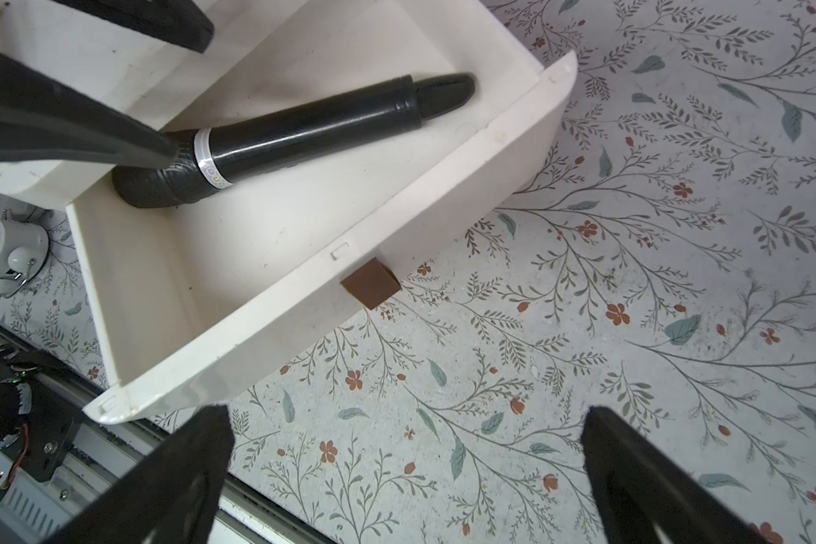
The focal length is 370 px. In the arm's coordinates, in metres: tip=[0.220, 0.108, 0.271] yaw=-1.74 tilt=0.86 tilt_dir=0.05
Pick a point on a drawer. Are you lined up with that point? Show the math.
Drawer: at (215, 290)
Spot straight below the gripper: (480, 391)
Offset right in the picture ≈ -0.156 m
Offset up in the picture ≈ 0.060 m
Picture right, in the arm's axes = (cos(yaw), sin(yaw)) = (cos(-1.74), sin(-1.74)) = (-0.168, -0.986)
Picture up, in the arm's axes = (-sin(yaw), cos(yaw)) = (0.986, -0.168)
Move = offset right * picture right + offset up * picture up = -0.156 * (-0.168, -0.986) + 0.060 * (0.986, -0.168) = (0.085, 0.144) m
Goal = tip + move = (0.220, 0.108) + (0.085, 0.144) = (0.305, 0.252) m
Distance to move = sqrt(0.085^2 + 0.144^2) = 0.167 m
Lined up (within 0.02 m)? 0.167 >= 0.02, so no
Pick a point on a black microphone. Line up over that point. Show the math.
Black microphone: at (263, 144)
Spot straight below the gripper: (480, 391)
Offset right in the picture ≈ -0.112 m
Offset up in the picture ≈ 0.136 m
Picture right, in the arm's axes = (cos(yaw), sin(yaw)) = (cos(-1.74), sin(-1.74)) = (-0.168, -0.986)
Picture up, in the arm's axes = (-sin(yaw), cos(yaw)) = (0.986, -0.168)
Move = offset right * picture right + offset up * picture up = -0.112 * (-0.168, -0.986) + 0.136 * (0.986, -0.168) = (0.153, 0.088) m
Goal = tip + move = (0.220, 0.108) + (0.153, 0.088) = (0.373, 0.196) m
Distance to move = sqrt(0.153^2 + 0.088^2) = 0.177 m
Lined up to begin with (within 0.02 m)? 0.177 >= 0.02, so no
